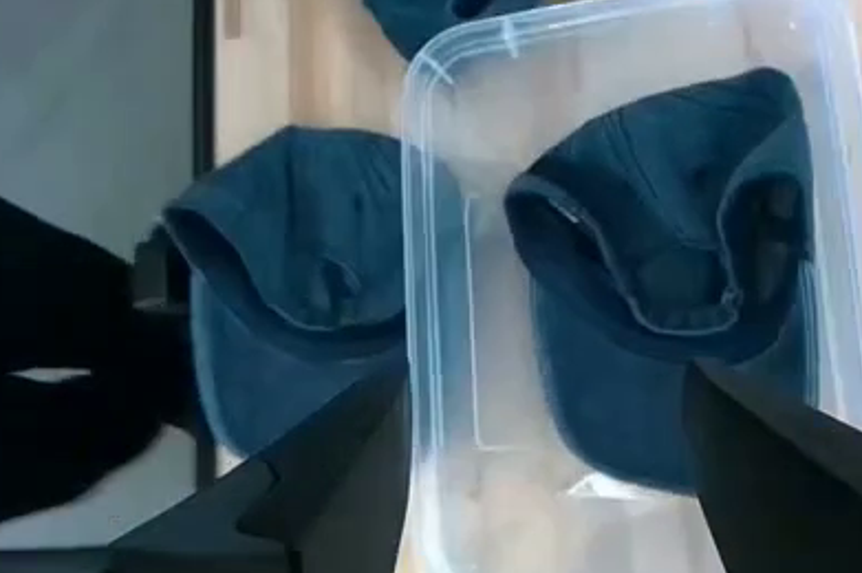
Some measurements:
Q: From the wrist camera's view, toward which side should the brim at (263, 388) be moved to get in line with the gripper?
A: right
Q: Is the hat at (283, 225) more than 0.5 meters from the gripper's fingertips in a straight line? (yes/no)
A: no
Q: From the hat at (283, 225) to the fabric at (660, 203): what is the 3D move in camera-relative left/right, up/down and forward/back?
A: right: 0.227 meters, up: 0.006 meters, back: 0.078 meters
Q: If the brim were slid to the hat, which way would it move in the image, down or up?
A: up
Q: Would the gripper's fingertips be past the brim after a 0.1 meters push forward? (yes/no)
A: no
